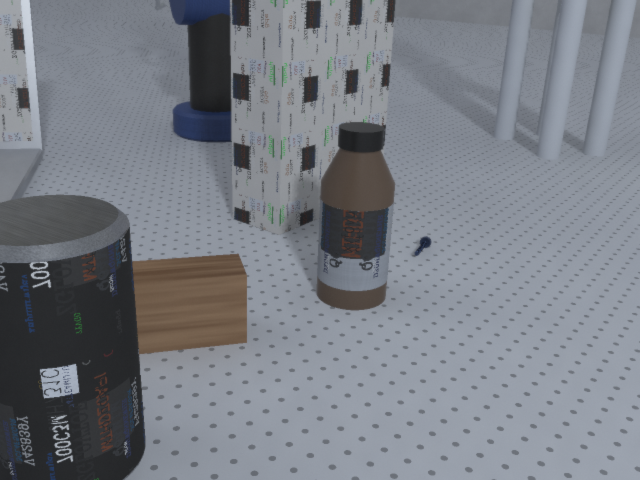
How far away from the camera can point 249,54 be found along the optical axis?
21.62 inches

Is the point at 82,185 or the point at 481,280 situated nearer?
the point at 481,280

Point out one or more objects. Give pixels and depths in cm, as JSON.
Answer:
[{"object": "block", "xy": [190, 302], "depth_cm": 40.1}]

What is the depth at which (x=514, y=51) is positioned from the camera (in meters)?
0.90

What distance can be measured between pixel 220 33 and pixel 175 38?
1178 millimetres

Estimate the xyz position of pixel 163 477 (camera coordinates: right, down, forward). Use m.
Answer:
(-0.072, 0.109, 0.310)

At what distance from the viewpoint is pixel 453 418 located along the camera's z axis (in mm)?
359

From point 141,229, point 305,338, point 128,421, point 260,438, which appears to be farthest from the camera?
point 141,229

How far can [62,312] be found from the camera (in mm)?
255

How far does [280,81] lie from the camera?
53.7cm

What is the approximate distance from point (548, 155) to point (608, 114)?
9.4 centimetres

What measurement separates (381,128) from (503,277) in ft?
0.55

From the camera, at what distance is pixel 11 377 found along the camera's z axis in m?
0.26

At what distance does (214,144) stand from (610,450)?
63.6 centimetres

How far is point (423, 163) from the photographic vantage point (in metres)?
0.82

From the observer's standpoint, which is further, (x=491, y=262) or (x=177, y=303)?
(x=491, y=262)

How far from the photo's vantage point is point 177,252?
54.5 centimetres

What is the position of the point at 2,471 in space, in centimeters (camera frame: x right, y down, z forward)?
(-13.6, 9.9, 28.9)
